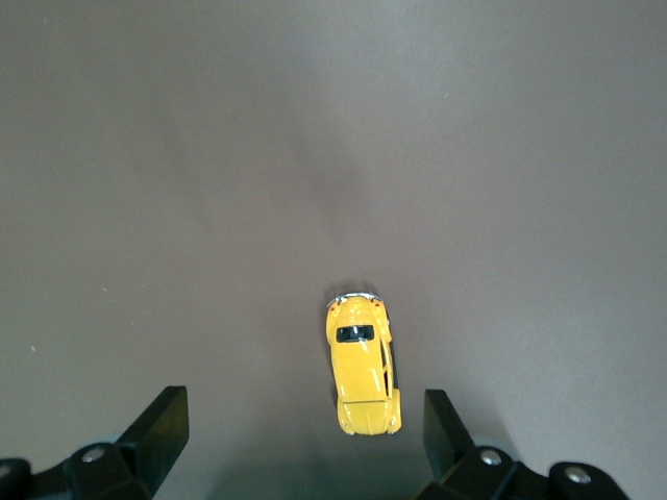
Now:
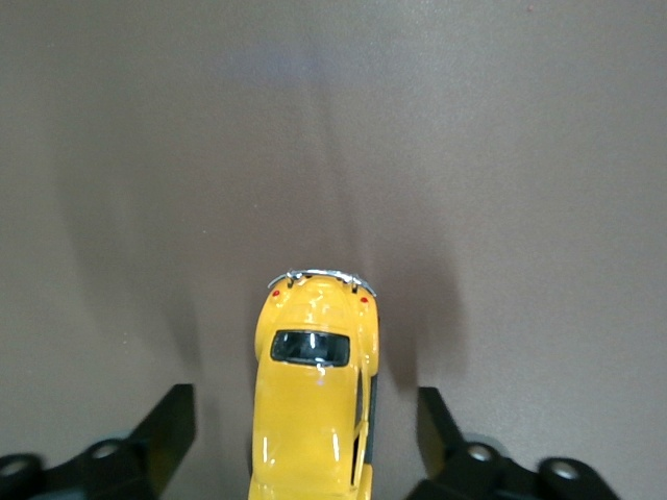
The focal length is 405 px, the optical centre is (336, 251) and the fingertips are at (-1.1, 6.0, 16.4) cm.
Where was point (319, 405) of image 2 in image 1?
[364, 360]
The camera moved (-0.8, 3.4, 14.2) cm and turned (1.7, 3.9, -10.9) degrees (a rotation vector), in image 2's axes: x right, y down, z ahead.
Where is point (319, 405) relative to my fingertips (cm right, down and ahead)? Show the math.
Same point in image 1: (364, 360)
Lens distortion: small
Corrected for the turn = (364, 360) rotated by (-1.7, -3.9, 10.9) degrees = (314, 374)
Shift in y = 374 - 405 = -31 px
Pixels from centre = 374 - 251 = 123 px
Depth = (focal length * move down - pixels from centre * move ahead) / shift = (405 * 3.4 - 123 * 14.2) / (-31) = (1377 - 1746.6) / (-31) = -369.6 / (-31) = 11.9 cm
Right of the camera = (x - centre x) * depth / focal length = (319 - 336) * 11.9 / 405 = -0.5 cm
Down from the camera = (y - centre y) * depth / focal length = (405 - 251) * 11.9 / 405 = 4.5 cm
Offset = (right, down, depth) - fingertips = (-0.5, 4.5, 11.9) - (-1.1, 6.0, 16.4) = (0.6, -1.5, -4.5) cm
Between the fingers? no
